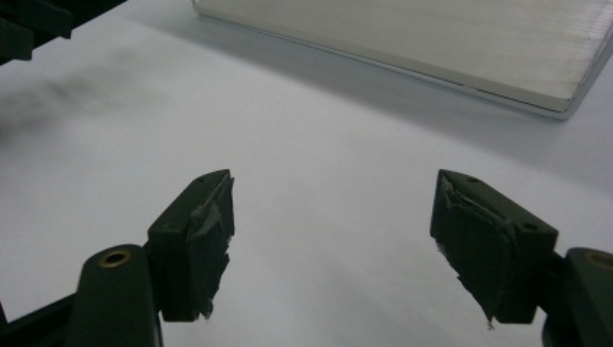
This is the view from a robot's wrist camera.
[INFO] foreground pick, pixel [25, 20] vs pixel [477, 138]: Pixel [477, 138].
[INFO] pixel [551, 51] distance from lens: 8.3 in.
[INFO] true distance pixel [25, 20] to pixel [224, 25]: 7.0 in.
[INFO] pixel [249, 229] distance to camera: 7.5 in.
